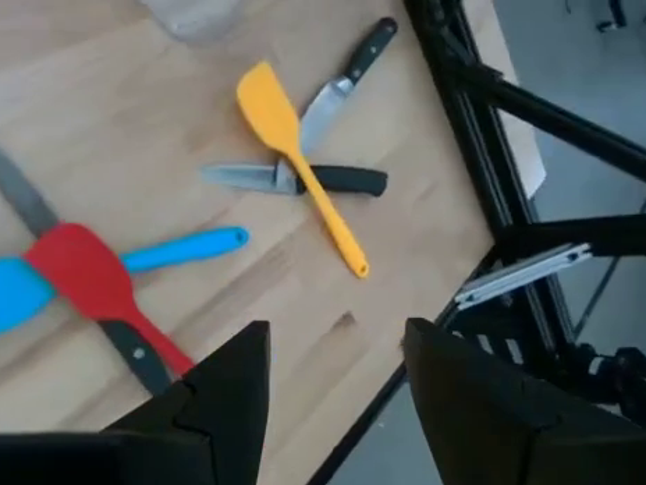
Suppose the orange spatula seen at (270,116) is pushed on its left side, camera view. Does it slide toward the red spatula seen at (70,255)?
Answer:
No.
If the camera's near clipping plane were pushed steadily outward, which of the yellow handle seen at (348,245) or the red spatula seen at (70,255) would get clipped first?
Answer:
The red spatula.
If a sonar at the camera pinged, whose echo would come back first, the yellow handle seen at (348,245) or the red spatula seen at (70,255)?
Answer:
The red spatula.
Suppose the wrist-camera picture is spun 180 degrees. Of the red spatula seen at (70,255) or the orange spatula seen at (270,116), which ends up closer to the image's bottom?
Answer:
The orange spatula.
